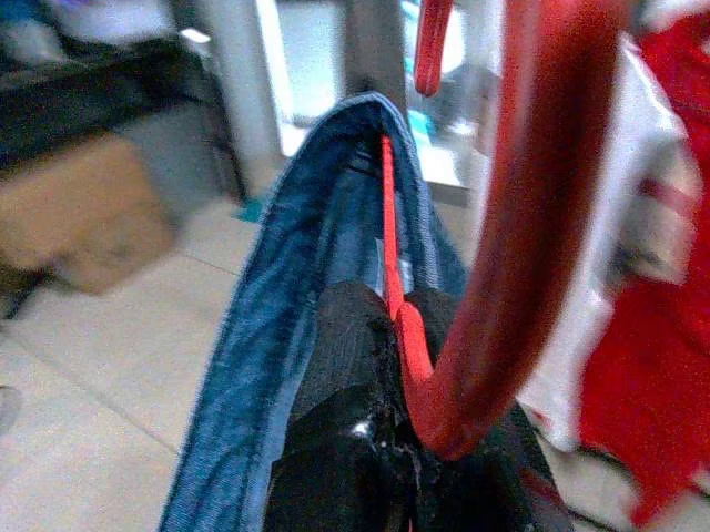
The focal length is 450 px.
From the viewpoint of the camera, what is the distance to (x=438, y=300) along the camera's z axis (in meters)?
0.08

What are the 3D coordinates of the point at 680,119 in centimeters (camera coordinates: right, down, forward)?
(32.0, -13.7, 43.3)

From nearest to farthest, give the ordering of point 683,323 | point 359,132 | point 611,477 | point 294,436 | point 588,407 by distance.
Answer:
point 294,436
point 359,132
point 683,323
point 588,407
point 611,477

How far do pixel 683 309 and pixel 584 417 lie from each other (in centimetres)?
25.9

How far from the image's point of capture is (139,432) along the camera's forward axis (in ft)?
3.31

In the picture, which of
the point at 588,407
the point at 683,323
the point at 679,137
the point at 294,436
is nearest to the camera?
the point at 294,436

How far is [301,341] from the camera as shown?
0.21 meters

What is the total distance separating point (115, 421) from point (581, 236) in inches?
47.53

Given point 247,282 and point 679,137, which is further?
point 679,137

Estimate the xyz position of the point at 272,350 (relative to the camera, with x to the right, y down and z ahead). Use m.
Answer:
(-0.038, 0.043, 0.208)

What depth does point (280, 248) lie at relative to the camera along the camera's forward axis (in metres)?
0.21

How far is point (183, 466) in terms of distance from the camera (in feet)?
0.63

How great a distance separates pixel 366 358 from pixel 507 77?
1.73 inches

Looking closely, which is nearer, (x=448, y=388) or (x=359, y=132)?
(x=448, y=388)

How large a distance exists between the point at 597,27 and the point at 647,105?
42.0 centimetres

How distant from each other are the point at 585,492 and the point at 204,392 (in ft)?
2.99

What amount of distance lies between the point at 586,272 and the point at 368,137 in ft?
1.30

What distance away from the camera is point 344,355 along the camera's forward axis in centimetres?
6.9

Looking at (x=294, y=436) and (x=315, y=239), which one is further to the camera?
(x=315, y=239)

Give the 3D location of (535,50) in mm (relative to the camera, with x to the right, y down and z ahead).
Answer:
(23, -26, 56)

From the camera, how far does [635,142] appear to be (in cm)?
40.8

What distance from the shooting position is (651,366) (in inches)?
21.60

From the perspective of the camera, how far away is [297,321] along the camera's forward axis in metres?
0.21
